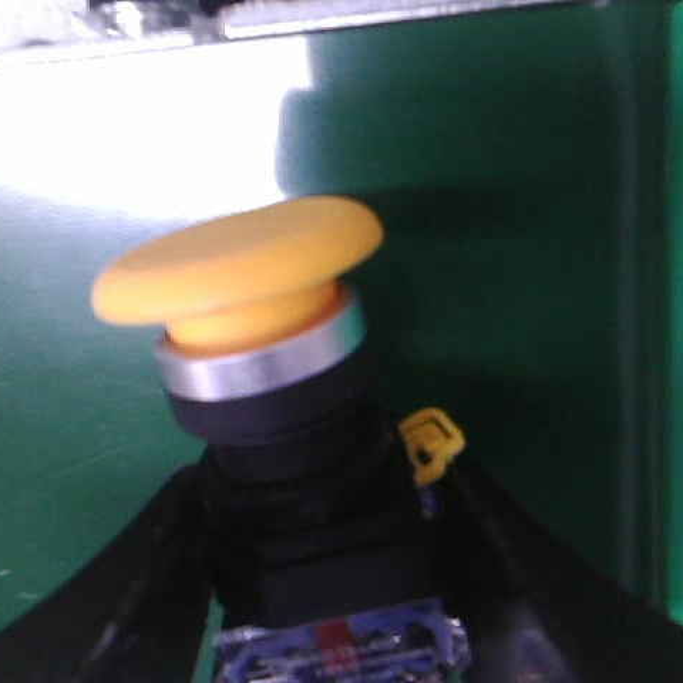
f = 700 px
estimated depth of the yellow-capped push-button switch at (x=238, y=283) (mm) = 84
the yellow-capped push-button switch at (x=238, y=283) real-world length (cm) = 3.7
